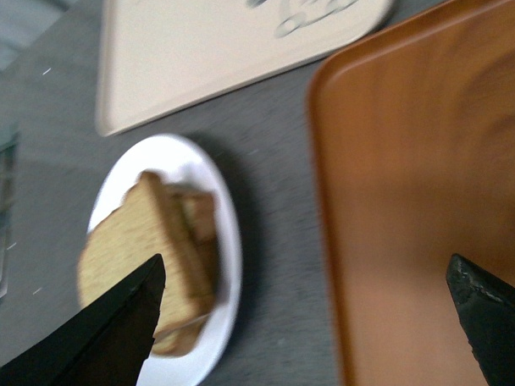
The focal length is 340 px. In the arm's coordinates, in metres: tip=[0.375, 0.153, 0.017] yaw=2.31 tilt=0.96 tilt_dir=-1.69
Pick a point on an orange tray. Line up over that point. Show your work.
Orange tray: pixel (425, 111)
Going straight down, the gripper lands at: (426, 253)
Error right in the image ~ 0.005 m
Error up in the image ~ 0.078 m
Image right, in the arm's axes = (cos(yaw), sin(yaw)) = (cos(2.31), sin(2.31)) = (-0.674, 0.739)
Image up, in the arm's axes = (-sin(yaw), cos(yaw)) = (-0.739, -0.674)
Move = error right * image right + error up * image up = 0.005 * (-0.674, 0.739) + 0.078 * (-0.739, -0.674) = (-0.061, -0.049) m
Goal = tip + move = (0.375, 0.153) + (-0.061, -0.049) = (0.314, 0.104) m
Distance to move = sqrt((-0.061)**2 + (-0.049)**2) = 0.078 m
Lined up before the move (within 0.02 m)? 0.078 >= 0.02, so no
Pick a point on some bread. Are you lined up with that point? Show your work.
Bread: pixel (146, 227)
Going straight down, the gripper lands at: (426, 253)
Error right in the image ~ -0.156 m
Error up in the image ~ 0.012 m
Image right, in the arm's axes = (cos(yaw), sin(yaw)) = (cos(2.31), sin(2.31)) = (-0.674, 0.739)
Image up, in the arm's axes = (-sin(yaw), cos(yaw)) = (-0.739, -0.674)
Move = error right * image right + error up * image up = -0.156 * (-0.674, 0.739) + 0.012 * (-0.739, -0.674) = (0.096, -0.123) m
Goal = tip + move = (0.375, 0.153) + (0.096, -0.123) = (0.471, 0.030) m
Distance to move = sqrt(0.096**2 + (-0.123)**2) = 0.156 m
Lined up (within 0.02 m)? 0.156 >= 0.02, so no
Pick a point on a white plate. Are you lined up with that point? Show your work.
White plate: pixel (169, 155)
Going straight down, the gripper lands at: (426, 253)
Error right in the image ~ -0.193 m
Error up in the image ~ 0.076 m
Image right, in the arm's axes = (cos(yaw), sin(yaw)) = (cos(2.31), sin(2.31)) = (-0.674, 0.739)
Image up, in the arm's axes = (-sin(yaw), cos(yaw)) = (-0.739, -0.674)
Move = error right * image right + error up * image up = -0.193 * (-0.674, 0.739) + 0.076 * (-0.739, -0.674) = (0.074, -0.194) m
Goal = tip + move = (0.375, 0.153) + (0.074, -0.194) = (0.449, -0.041) m
Distance to move = sqrt(0.074**2 + (-0.194)**2) = 0.208 m
Lined up (within 0.02 m)? 0.208 >= 0.02, so no
